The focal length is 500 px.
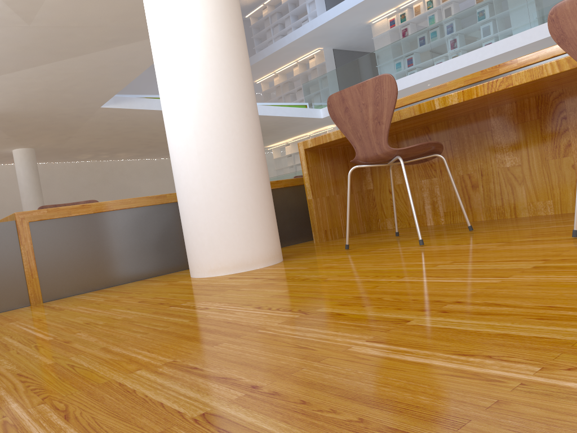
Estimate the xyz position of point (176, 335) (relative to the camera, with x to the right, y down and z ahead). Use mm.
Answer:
(-247, 262, 1106)

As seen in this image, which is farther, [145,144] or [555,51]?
[145,144]

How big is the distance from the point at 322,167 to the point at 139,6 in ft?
12.2

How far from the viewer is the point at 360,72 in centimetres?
1071

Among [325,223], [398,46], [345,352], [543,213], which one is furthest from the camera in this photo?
[398,46]

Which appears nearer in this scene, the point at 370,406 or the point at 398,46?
the point at 370,406

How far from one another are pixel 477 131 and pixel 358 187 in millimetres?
846

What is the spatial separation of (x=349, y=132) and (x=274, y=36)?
518 inches

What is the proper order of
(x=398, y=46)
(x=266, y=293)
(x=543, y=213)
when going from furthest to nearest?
(x=398, y=46) → (x=543, y=213) → (x=266, y=293)

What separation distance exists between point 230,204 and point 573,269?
1.33 metres

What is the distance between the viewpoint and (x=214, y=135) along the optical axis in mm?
2081

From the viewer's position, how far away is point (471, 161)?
2595 millimetres

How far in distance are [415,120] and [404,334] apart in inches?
70.6

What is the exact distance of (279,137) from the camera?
13.7 m

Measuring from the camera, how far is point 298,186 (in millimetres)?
3189

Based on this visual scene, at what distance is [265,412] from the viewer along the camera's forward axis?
0.60 metres

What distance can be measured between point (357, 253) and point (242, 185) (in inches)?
22.0

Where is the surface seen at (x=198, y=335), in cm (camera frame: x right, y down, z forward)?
(-19, 25, 106)

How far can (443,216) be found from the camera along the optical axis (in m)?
2.77

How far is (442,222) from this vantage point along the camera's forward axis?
279 cm

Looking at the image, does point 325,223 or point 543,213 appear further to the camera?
point 325,223

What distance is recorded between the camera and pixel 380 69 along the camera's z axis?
10301 mm

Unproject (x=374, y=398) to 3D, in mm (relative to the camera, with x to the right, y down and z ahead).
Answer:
(102, 214, 588)
